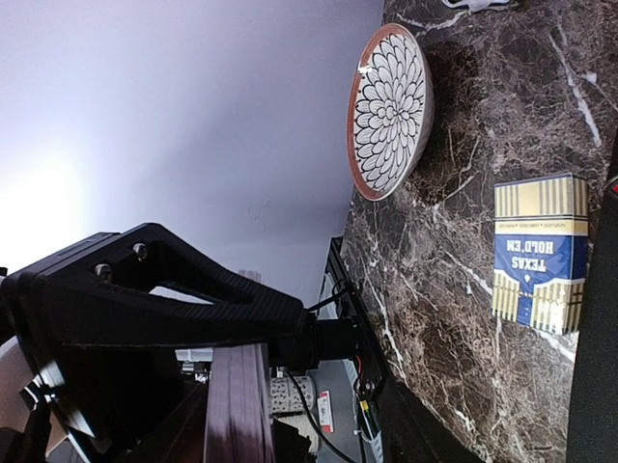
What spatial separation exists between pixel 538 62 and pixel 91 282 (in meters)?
0.271

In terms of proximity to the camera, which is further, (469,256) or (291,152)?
(291,152)

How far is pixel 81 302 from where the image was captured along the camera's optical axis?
0.077 meters

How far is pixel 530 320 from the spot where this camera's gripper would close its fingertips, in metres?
0.156

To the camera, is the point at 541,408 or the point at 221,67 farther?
the point at 221,67

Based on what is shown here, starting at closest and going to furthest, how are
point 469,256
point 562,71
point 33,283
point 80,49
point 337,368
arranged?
point 33,283 → point 562,71 → point 469,256 → point 80,49 → point 337,368

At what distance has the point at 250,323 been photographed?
88 millimetres

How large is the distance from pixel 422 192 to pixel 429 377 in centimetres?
19.2

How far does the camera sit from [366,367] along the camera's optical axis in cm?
43.1

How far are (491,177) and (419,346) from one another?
0.191 m

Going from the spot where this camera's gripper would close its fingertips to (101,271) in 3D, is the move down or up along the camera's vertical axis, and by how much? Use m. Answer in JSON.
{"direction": "up", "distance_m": 0.040}

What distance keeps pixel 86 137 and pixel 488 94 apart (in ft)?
1.851

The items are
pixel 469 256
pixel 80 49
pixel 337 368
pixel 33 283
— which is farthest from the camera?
pixel 337 368

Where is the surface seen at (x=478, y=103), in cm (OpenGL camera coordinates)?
(14.9, 10.7, -23.5)

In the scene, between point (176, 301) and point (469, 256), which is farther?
point (469, 256)

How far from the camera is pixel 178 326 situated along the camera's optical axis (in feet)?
0.276

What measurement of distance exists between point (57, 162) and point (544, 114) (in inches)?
26.13

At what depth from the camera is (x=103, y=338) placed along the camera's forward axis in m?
0.080

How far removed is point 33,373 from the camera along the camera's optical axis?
8.8 centimetres

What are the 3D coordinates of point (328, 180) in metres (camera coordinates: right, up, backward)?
(0.051, 0.091, -0.579)

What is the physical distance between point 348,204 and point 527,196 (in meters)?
0.446

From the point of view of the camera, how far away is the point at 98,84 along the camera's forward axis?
422 millimetres

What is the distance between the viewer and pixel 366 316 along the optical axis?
466 mm

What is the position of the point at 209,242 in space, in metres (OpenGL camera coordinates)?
(-0.171, -0.020, -0.606)

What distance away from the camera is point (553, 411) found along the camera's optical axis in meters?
0.146

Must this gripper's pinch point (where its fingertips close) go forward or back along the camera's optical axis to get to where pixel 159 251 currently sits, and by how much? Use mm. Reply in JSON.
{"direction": "forward", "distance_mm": 25}

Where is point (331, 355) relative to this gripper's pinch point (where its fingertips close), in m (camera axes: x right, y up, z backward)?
(0.046, -0.128, -0.365)
